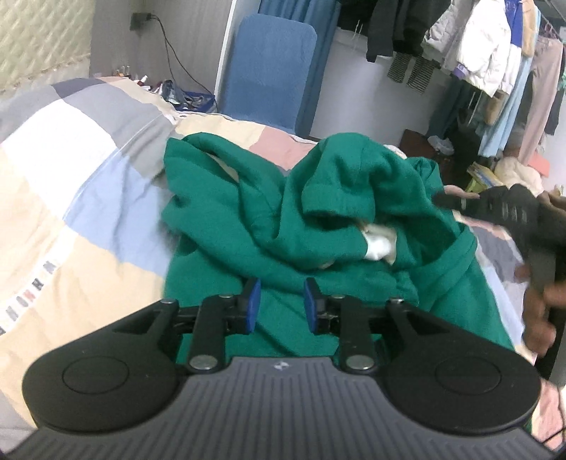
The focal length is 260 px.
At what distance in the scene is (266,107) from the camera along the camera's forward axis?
1.19 meters

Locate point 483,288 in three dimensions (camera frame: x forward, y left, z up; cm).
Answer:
(33.8, -33.7, -11.1)

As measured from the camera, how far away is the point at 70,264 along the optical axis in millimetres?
255

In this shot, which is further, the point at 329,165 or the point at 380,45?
the point at 380,45

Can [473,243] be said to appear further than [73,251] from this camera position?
Yes

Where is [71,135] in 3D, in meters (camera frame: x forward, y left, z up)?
(0.308, 0.345, 0.142)

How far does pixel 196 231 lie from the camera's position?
284mm

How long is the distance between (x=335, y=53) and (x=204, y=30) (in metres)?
1.33

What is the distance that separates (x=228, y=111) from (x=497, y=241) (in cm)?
122.4

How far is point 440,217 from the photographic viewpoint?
283mm

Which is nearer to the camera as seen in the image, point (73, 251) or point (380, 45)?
point (73, 251)

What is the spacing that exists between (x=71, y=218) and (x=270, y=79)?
3.568 ft

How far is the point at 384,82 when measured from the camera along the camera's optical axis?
77.39 inches

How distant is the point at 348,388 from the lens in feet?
0.17

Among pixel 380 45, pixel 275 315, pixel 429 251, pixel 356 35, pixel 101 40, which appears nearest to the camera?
pixel 275 315

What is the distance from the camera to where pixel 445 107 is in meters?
1.94

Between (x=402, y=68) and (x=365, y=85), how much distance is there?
431mm

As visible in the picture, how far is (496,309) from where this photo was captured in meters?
0.31

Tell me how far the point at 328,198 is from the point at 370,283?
0.372 feet

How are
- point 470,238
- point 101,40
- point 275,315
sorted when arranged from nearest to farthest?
point 275,315 → point 470,238 → point 101,40

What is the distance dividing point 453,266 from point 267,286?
289 millimetres

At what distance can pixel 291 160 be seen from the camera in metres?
0.58

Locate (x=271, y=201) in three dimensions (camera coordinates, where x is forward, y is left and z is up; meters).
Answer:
(0.334, 0.014, 0.026)
